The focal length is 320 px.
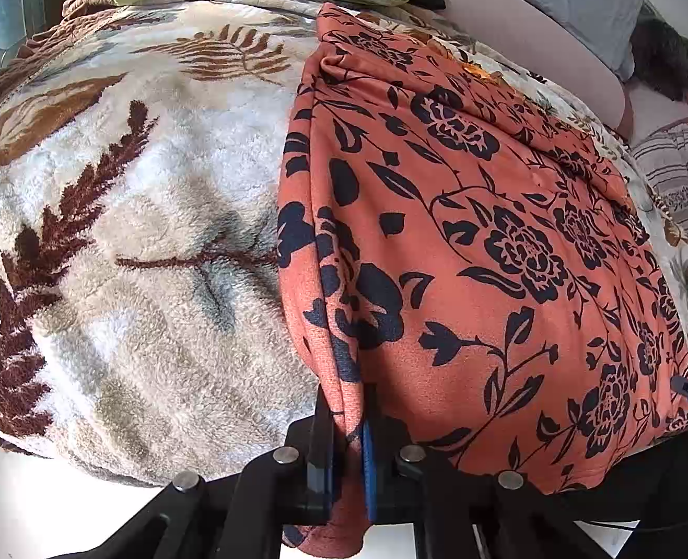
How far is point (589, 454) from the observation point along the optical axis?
0.462ft

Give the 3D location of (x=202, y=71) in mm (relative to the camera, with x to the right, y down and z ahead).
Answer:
(-106, -162, 191)

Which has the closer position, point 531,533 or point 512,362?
point 531,533

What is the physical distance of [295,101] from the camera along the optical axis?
0.174 metres

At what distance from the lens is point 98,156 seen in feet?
0.427

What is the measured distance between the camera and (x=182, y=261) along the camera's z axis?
0.116m

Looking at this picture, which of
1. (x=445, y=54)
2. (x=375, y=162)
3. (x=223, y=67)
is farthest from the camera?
(x=445, y=54)

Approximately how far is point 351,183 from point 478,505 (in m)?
0.138

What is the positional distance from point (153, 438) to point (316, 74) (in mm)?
240

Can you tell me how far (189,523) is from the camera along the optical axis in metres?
0.048

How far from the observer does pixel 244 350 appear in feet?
0.374

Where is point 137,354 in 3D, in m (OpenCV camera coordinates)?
(-0.079, 0.027, 0.102)

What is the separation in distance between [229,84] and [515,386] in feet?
0.833

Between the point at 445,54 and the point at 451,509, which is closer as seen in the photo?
the point at 451,509

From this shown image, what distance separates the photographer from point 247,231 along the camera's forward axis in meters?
0.133

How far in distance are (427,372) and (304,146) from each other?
118 mm

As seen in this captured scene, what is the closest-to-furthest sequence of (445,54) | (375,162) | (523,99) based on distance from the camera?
(375,162) → (445,54) → (523,99)

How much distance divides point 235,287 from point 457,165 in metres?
0.165

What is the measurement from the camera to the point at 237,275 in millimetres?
120

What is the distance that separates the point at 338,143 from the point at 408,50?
0.741ft

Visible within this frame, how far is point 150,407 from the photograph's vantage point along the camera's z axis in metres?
0.099

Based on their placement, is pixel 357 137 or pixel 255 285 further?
pixel 357 137

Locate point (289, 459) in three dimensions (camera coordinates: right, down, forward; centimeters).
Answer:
(-1.4, 4.6, 7.1)
